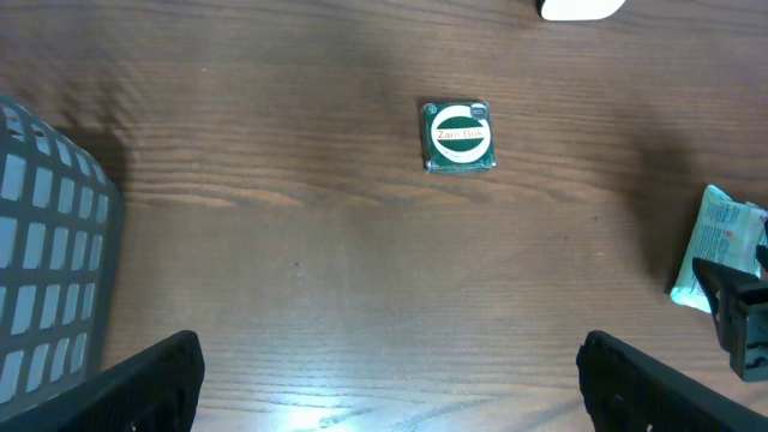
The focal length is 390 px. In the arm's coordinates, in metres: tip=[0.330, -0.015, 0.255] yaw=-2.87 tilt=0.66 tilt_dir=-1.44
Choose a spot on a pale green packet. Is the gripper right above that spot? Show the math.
Pale green packet: pixel (729, 232)
Spot straight below the gripper: (353, 309)
Gap right in the image ≈ 0.359 m
Gap up in the image ≈ 0.077 m
Image right, in the arm's axes = (cos(yaw), sin(yaw)) = (cos(-2.87), sin(-2.87)) = (-0.963, -0.268)
Image up, in the arm's axes = (-sin(yaw), cos(yaw)) = (0.268, -0.963)
Move = gap right × image right + gap up × image up = 0.359 × (-0.963, -0.268) + 0.077 × (0.268, -0.963) = (-0.325, -0.170) m
Goal = tip + move = (0.330, -0.015) + (-0.325, -0.170) = (0.005, -0.185) m
Distance to move = √((-0.325)² + (-0.170)²) = 0.367 m
Lined up (within 0.02 m)? 0.367 ≥ 0.02, so no
